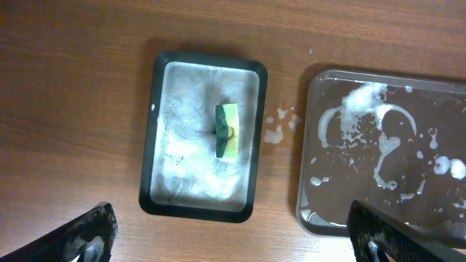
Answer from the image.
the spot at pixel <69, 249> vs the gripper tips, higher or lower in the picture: Lower
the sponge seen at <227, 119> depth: 0.381 m
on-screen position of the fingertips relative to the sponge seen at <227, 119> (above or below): Below
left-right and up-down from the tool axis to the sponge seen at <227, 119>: Left: 0.009 m; down: 0.079 m
